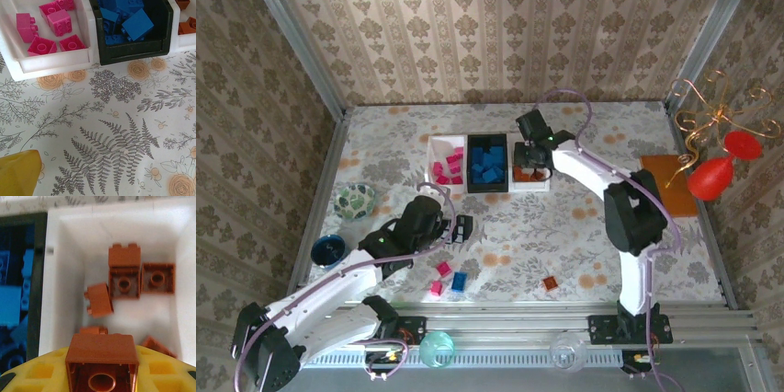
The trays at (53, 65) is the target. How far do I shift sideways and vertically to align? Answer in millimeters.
Needs 89 mm to the left and 17 mm up to point at the trays at (53, 65).

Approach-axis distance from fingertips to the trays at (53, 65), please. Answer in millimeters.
About 146 mm along the axis.

